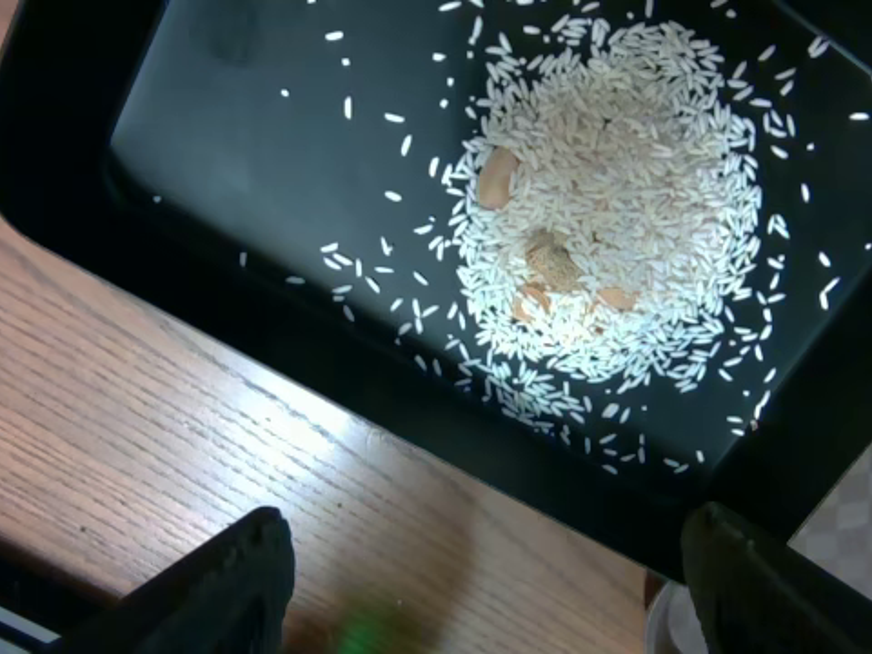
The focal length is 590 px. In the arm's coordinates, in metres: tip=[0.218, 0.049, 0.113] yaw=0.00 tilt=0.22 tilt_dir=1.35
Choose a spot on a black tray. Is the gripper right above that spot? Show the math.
Black tray: pixel (93, 144)
Where the gripper would land: (465, 340)
Offset right in the picture: about -0.119 m
Offset up in the picture: about 0.067 m
Picture right, in the arm's axes = (cos(yaw), sin(yaw)) = (cos(0.00), sin(0.00)) = (1.000, 0.000)
Picture up, in the arm's axes = (-sin(yaw), cos(yaw)) = (0.000, 1.000)
Move = offset right * picture right + offset up * picture up = -0.119 * (1.000, 0.000) + 0.067 * (0.000, 1.000) = (-0.119, 0.067) m
Goal = tip + move = (0.218, 0.049) + (-0.119, 0.067) = (0.099, 0.116) m
Distance to move = sqrt((-0.119)^2 + 0.067^2) = 0.137 m
Lined up (within 0.02 m)? 0.137 >= 0.02, so no
